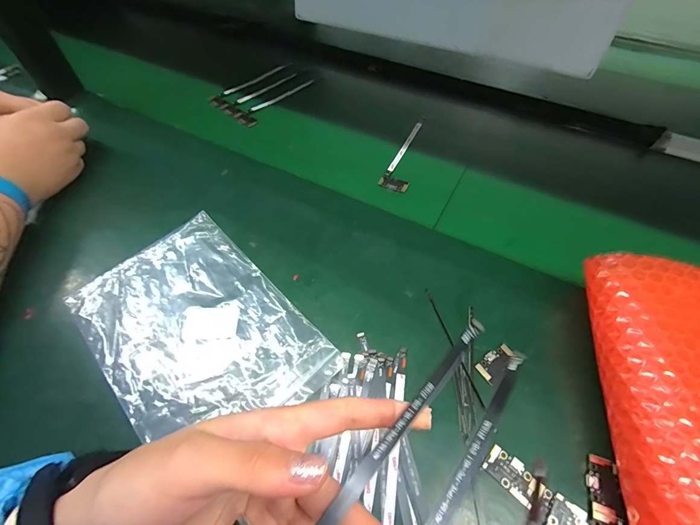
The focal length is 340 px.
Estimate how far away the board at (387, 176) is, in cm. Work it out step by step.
Endpoints: (423, 121), (381, 186)
Real size ≈ 11.1 cm
Size in pixels = √((423 - 381)² + (186 - 121)²) = 77 px
Depth = focal length · real size / size in pixels = 340 · 11.1 / 77 = 49.0 cm
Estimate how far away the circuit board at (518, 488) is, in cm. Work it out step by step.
Endpoints: (491, 447), (549, 513)
Real size ≈ 6.6 cm
Size in pixels = √((549 - 491)² + (513 - 447)²) = 88 px
Depth = focal length · real size / size in pixels = 340 · 6.6 / 88 = 25.5 cm
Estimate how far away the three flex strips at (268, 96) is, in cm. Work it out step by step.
Endpoints: (227, 115), (308, 70)
Real size ≈ 16.4 cm
Size in pixels = √((308 - 227)² + (115 - 70)²) = 93 px
Depth = focal length · real size / size in pixels = 340 · 16.4 / 93 = 60.0 cm
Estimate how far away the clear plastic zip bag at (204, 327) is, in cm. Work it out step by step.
Endpoints: (186, 221), (301, 403)
Real size ≈ 20.3 cm
Size in pixels = √((301 - 186)² + (403 - 221)²) = 215 px
Depth = focal length · real size / size in pixels = 340 · 20.3 / 215 = 32.1 cm
